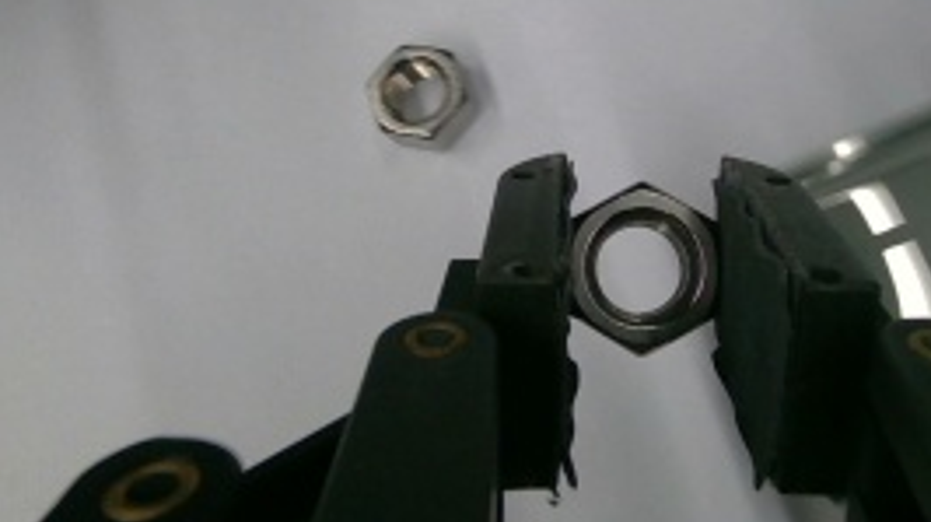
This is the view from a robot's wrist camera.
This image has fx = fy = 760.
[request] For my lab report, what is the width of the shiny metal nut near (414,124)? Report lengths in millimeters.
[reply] 22mm.
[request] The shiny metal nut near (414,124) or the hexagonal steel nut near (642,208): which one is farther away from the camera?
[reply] The shiny metal nut.
